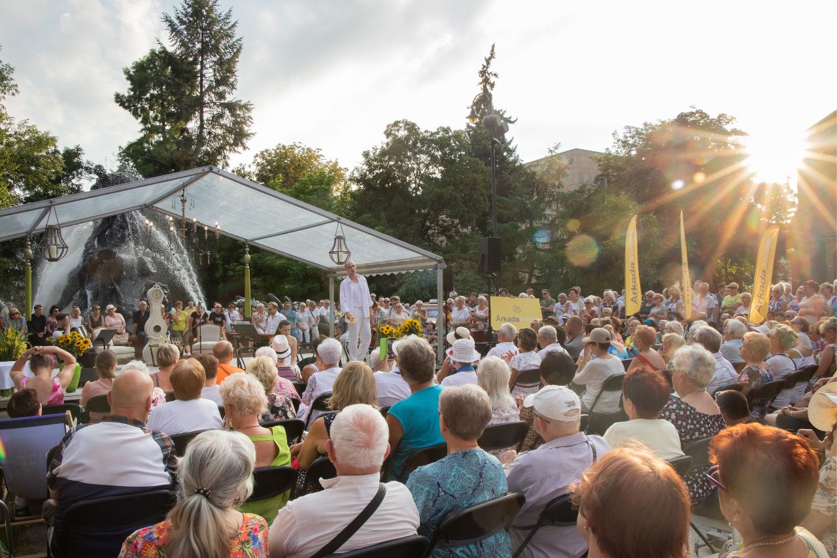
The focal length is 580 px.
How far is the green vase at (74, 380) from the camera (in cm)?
743.8
